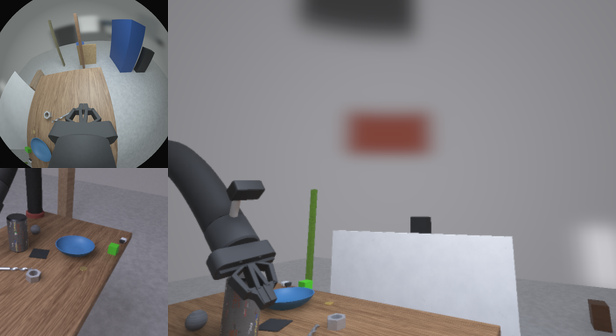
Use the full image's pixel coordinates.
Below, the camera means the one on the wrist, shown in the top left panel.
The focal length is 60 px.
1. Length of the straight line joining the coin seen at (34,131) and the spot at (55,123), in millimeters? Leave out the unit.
327
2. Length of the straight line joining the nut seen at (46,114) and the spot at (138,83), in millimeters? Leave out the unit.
1802
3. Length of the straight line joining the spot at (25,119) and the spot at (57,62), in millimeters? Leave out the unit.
2154
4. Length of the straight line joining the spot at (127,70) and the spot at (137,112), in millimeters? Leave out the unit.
1081
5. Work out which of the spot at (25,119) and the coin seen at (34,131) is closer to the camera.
coin seen at (34,131)
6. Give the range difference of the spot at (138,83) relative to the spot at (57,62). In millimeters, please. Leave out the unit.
-975
